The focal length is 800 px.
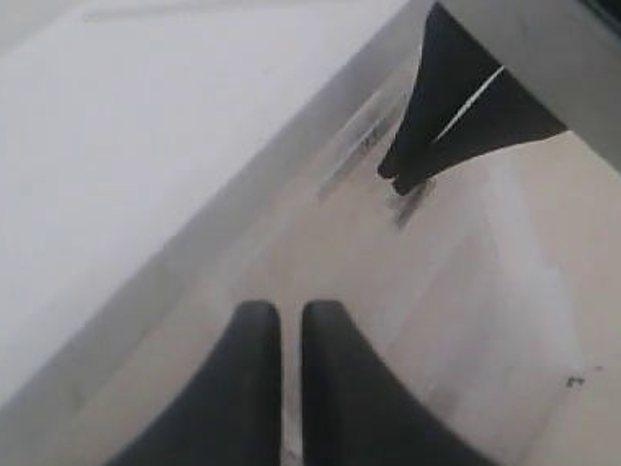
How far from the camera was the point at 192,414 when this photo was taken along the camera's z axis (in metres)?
0.086

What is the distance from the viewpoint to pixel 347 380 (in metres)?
0.093

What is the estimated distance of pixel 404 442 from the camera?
8.0 centimetres

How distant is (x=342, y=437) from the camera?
3.18 inches

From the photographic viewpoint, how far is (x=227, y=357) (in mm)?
100

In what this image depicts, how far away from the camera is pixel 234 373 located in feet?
0.311

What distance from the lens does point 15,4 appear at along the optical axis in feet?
1.548

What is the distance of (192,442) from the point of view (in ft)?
0.257
